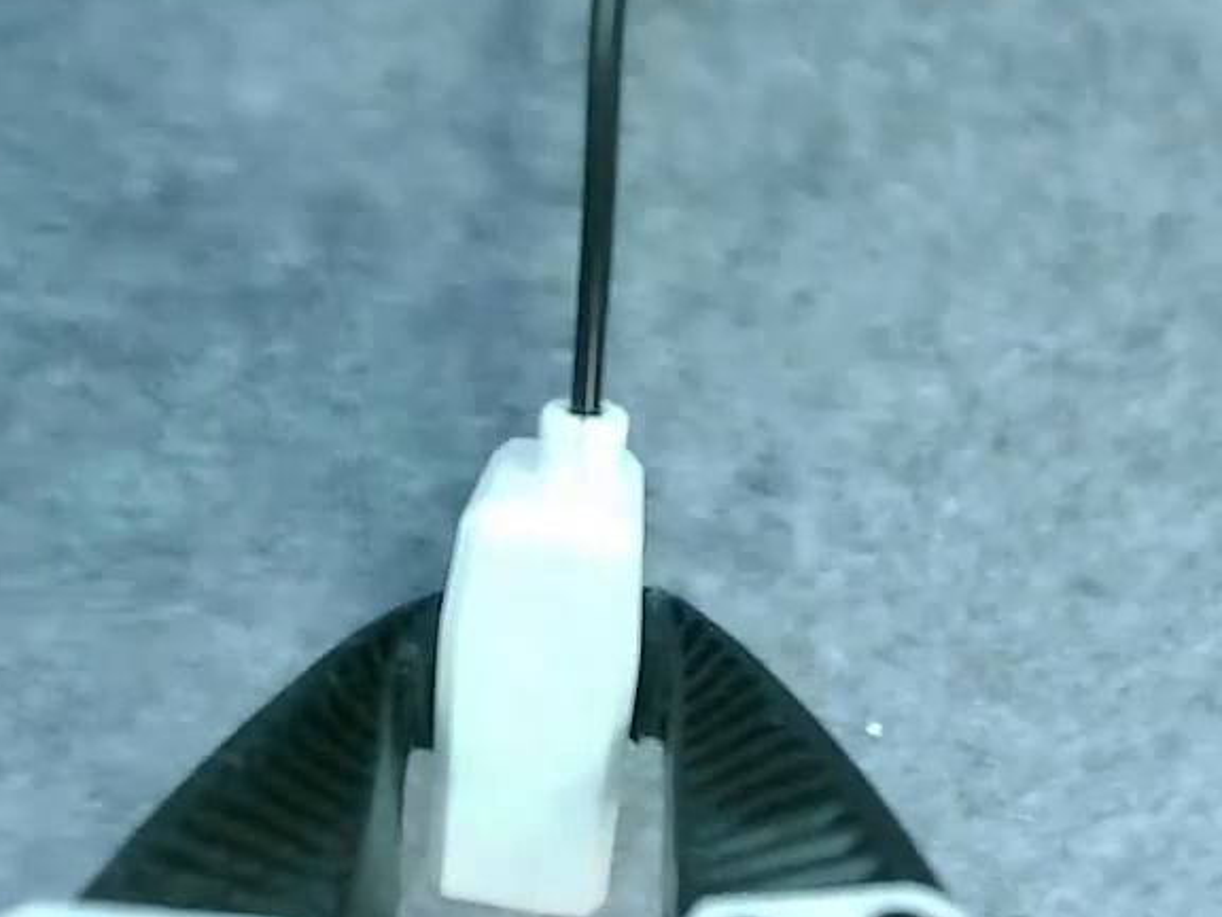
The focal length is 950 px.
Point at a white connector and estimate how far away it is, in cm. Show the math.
Location: (539, 618)
Endpoints: (440, 651), (637, 664)
Size in pixels = sqrt((637 - 440)^2 + (664 - 651)^2) = 197 px
Actual size: about 2.2 cm
Depth = focal length * actual size / size in pixels = 950 * 2.2 / 197 = 10.6 cm
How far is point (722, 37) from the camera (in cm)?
10.9
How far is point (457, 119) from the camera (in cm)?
11.2
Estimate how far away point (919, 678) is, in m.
0.137
